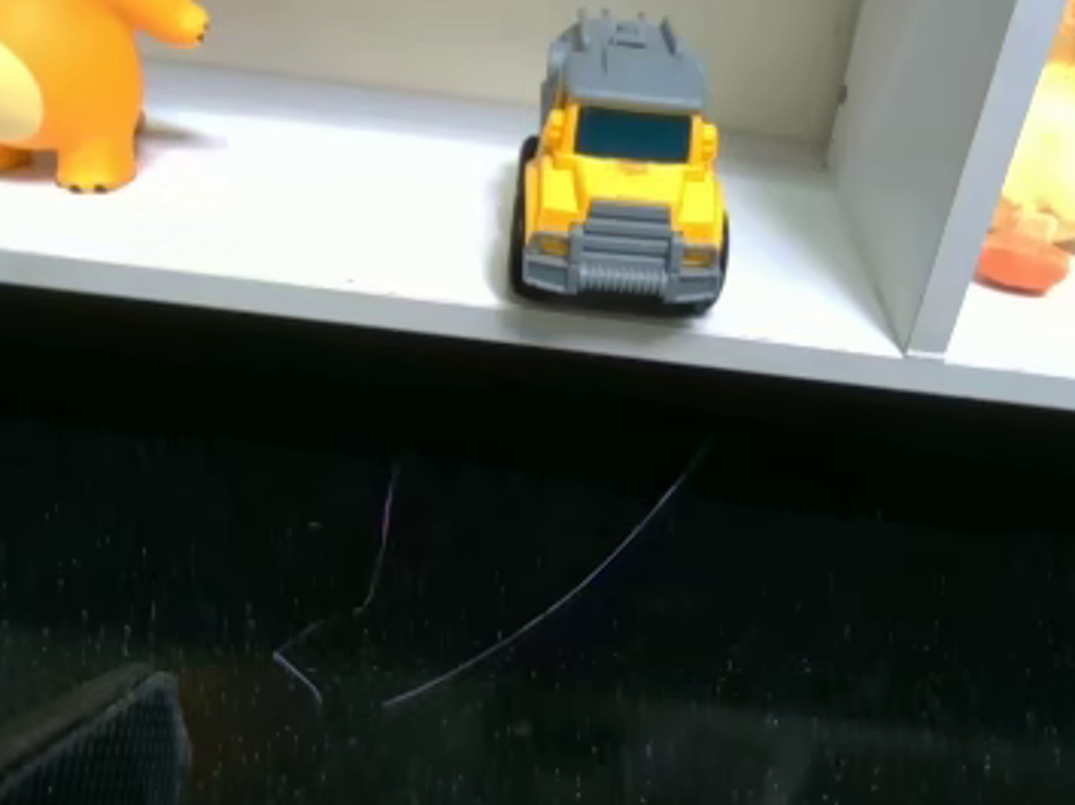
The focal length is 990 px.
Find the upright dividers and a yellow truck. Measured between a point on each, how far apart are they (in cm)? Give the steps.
Upright dividers: pixel (952, 104), depth ≈ 28.2 cm
Yellow truck: pixel (624, 168), depth ≈ 26.9 cm
Gap in the image plane ≈ 9.7 cm
Depth gap = 28.2 - 26.9 = 1.3 cm
Distance = √(gap in the image plane² + depth gap²) = √(9.7² + 1.3²) = 9.8 cm
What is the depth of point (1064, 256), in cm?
34.0
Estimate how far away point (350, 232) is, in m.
0.32
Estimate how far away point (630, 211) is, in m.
0.26
